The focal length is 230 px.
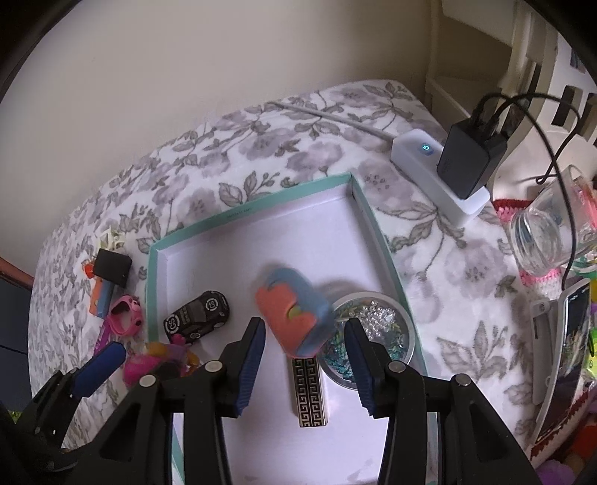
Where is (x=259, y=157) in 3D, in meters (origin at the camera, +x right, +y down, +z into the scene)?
(-0.055, -0.134, 0.268)

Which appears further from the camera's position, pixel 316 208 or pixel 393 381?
pixel 316 208

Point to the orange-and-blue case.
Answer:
[295, 317]

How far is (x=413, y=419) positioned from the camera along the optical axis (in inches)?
1.96

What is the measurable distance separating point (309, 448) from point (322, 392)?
59mm

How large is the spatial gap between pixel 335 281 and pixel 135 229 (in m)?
0.299

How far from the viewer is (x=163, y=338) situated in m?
0.195

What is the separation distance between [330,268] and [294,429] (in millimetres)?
143

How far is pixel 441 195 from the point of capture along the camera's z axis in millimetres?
184

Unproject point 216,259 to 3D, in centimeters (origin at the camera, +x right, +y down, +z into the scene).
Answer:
(-8.8, -0.3, 22.3)

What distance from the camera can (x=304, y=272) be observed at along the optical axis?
200mm

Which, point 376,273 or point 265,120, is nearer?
point 376,273

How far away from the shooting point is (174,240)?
0.220 metres

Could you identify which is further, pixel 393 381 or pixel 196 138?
pixel 196 138

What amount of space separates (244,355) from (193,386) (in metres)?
0.026

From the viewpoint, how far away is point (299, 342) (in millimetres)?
131

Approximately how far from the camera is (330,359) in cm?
14.4

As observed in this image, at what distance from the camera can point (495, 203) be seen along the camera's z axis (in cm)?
18.9
